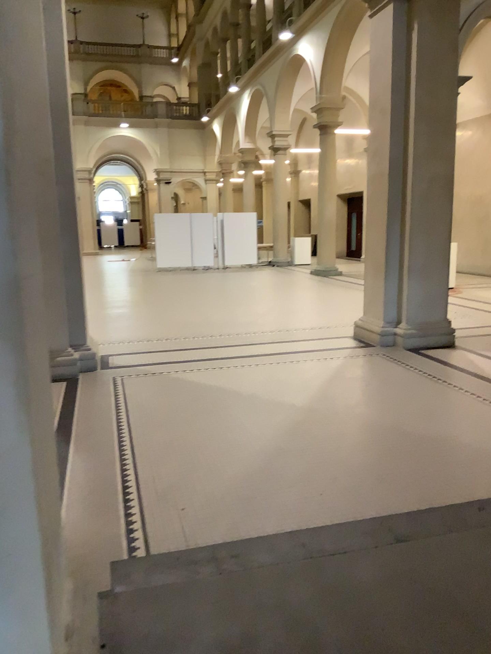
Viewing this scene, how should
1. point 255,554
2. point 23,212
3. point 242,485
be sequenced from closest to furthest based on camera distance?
point 23,212, point 255,554, point 242,485

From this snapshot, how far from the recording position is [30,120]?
1259mm

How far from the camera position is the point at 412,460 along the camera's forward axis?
3.44 metres

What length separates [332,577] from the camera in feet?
7.66

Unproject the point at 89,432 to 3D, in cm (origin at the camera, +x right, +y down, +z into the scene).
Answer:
(-115, 83, 402)

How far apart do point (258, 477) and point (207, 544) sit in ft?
2.33

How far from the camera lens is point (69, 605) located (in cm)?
177

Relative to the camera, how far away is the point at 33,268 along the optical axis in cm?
129

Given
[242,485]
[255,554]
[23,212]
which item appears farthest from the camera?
[242,485]

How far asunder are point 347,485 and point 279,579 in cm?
93

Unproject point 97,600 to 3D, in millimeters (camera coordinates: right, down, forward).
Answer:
(-605, 1153, 2223)

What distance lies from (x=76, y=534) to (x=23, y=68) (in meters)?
2.22

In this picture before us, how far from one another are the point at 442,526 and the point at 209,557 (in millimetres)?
1173

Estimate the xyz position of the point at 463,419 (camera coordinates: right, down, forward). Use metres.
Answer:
(1.68, 0.76, 4.17)

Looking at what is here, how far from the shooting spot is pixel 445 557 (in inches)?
97.0

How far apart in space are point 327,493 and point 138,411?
6.48ft

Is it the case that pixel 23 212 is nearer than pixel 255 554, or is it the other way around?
pixel 23 212

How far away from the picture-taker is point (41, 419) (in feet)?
4.84

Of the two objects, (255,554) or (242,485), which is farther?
(242,485)

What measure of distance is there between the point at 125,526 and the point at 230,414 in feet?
5.56

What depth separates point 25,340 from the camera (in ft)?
4.21

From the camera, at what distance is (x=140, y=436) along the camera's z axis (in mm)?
3883

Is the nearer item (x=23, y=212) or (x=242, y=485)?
(x=23, y=212)
